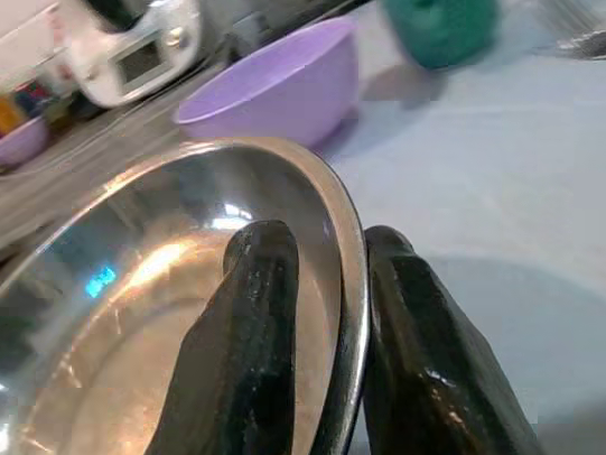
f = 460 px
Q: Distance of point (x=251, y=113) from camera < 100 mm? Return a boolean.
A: False
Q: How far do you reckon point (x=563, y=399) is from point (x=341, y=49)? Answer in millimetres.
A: Roughly 212 mm
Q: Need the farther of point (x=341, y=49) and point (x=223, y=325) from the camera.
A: Point (x=341, y=49)
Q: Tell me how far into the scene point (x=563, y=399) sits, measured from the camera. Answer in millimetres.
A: Roughly 124 mm
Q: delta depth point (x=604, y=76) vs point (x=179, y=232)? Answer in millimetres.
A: Roughly 40 mm
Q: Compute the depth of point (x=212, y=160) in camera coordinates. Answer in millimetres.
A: Roughly 157 mm
